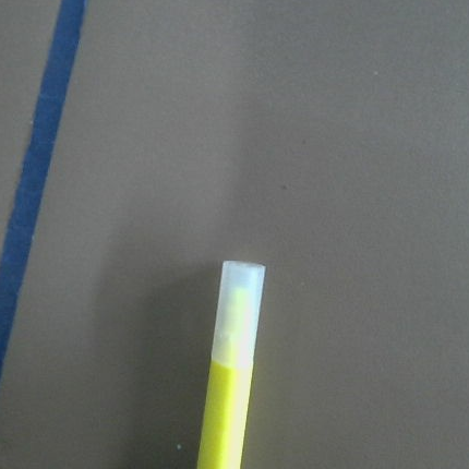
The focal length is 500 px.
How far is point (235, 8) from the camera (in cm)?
19.1
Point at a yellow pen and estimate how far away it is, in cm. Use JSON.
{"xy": [243, 277], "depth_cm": 18.3}
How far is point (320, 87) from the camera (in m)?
0.192
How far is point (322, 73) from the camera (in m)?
0.192
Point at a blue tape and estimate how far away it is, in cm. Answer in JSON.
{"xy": [67, 35], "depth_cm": 18.9}
